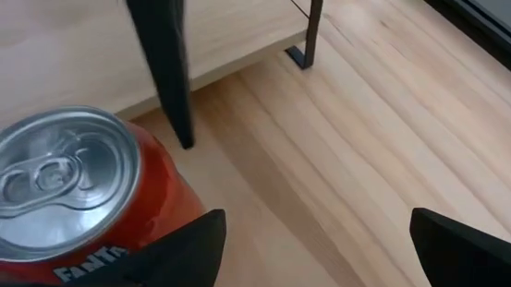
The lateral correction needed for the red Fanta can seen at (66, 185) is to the left.
